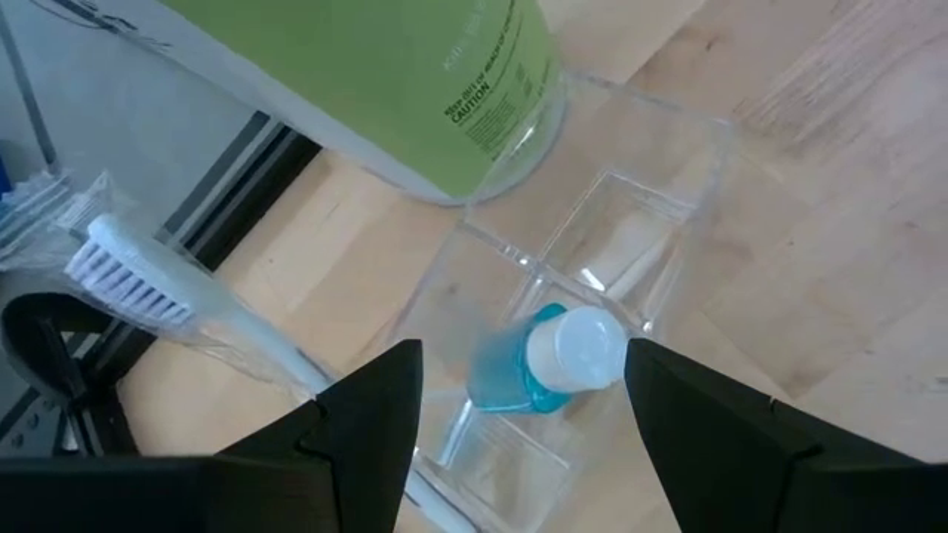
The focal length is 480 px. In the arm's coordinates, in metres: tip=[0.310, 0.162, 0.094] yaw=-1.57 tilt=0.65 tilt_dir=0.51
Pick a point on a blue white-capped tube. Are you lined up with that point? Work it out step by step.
Blue white-capped tube: pixel (556, 363)
Where the gripper would land, going straight down: (540, 357)
Gap right in the image ≈ 0.005 m
Gap up in the image ≈ -0.002 m
Image right, in the arm's axes = (cos(yaw), sin(yaw)) = (cos(-1.57), sin(-1.57)) = (0.001, -1.000)
Image up, in the arm's axes = (-sin(yaw), cos(yaw)) = (1.000, 0.001)
Move = gap right · image right + gap up · image up = 0.005 · (0.001, -1.000) + (-0.002) · (1.000, 0.001) = (-0.002, -0.005) m
Goal = tip + move = (0.310, 0.162) + (-0.002, -0.005) = (0.308, 0.157) m
Distance to move = √((-0.002)² + (-0.005)²) = 0.005 m
Lined up (within 0.02 m)? 0.005 < 0.02, so yes
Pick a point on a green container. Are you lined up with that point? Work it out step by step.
Green container: pixel (384, 82)
Where the gripper would land, going straight down: (540, 357)
Gap right in the image ≈ -0.039 m
Gap up in the image ≈ 0.078 m
Image right, in the arm's axes = (cos(yaw), sin(yaw)) = (cos(-1.57), sin(-1.57)) = (0.001, -1.000)
Image up, in the arm's axes = (-sin(yaw), cos(yaw)) = (1.000, 0.001)
Move = gap right · image right + gap up · image up = -0.039 · (0.001, -1.000) + 0.078 · (1.000, 0.001) = (0.078, 0.039) m
Goal = tip + move = (0.310, 0.162) + (0.078, 0.039) = (0.388, 0.201) m
Distance to move = √(0.078² + 0.039²) = 0.087 m
Lined up (within 0.02 m)? 0.087 ≥ 0.02, so no
